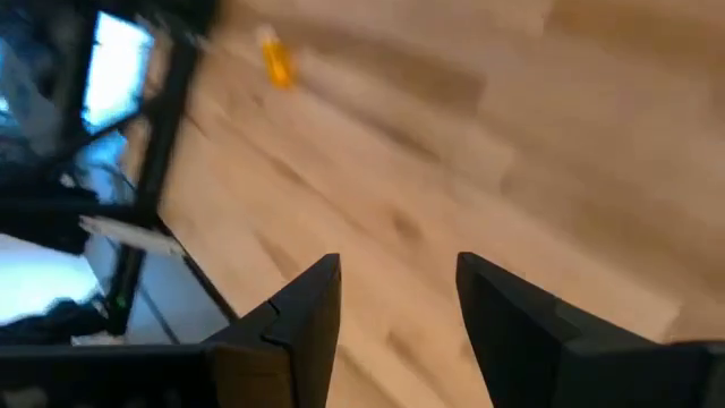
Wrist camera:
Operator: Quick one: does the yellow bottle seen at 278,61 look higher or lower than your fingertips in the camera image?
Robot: In the camera image, the yellow bottle seen at 278,61 appears higher than the fingertips.
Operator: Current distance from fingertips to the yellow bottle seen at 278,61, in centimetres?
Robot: It's 40.7 cm.
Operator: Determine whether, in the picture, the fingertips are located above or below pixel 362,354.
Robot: The fingertips appear above pixel 362,354 in the picture.
